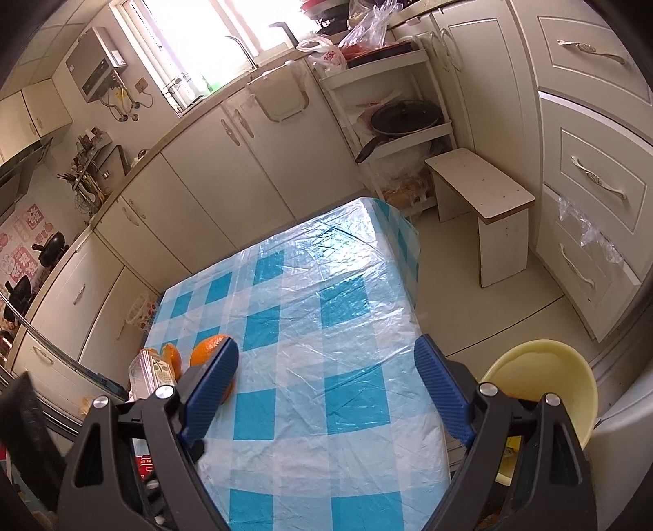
Operator: I need to know if the surface at (x=292, y=114) is closer than 200 cm to the camera. Return a boolean.
Robot: true
Operator: Which of the two, the surface at (x=208, y=236) or the surface at (x=218, y=94), is further from the camera?
Robot: surface at (x=208, y=236)
Operator: Can you tell how much farther the camera is from the surface at (x=443, y=333) than from the surface at (x=284, y=268)? Give it in cm. Just the number.
Robot: 24.8
Operator: Estimate, in the real 3D scene, the distance from the surface at (x=218, y=94) to the surface at (x=292, y=114). Give it in cm. Just the number.
Robot: 33.8
Operator: Give me the depth of the surface at (x=409, y=152). Give it in cm. Just the number.
Robot: 80.1
Operator: In this picture, how far from the camera is the surface at (x=376, y=260)? Give it in cm. Just the number.
Robot: 29.0
Operator: Roughly how far is the surface at (x=284, y=268) from the surface at (x=409, y=152) in the actual scene? Give it in cm. Just the number.
Robot: 71.2
Operator: How long would a straight line from the surface at (x=376, y=260) to the surface at (x=443, y=333) be? Give it in cm. Just the number.
Robot: 45.0
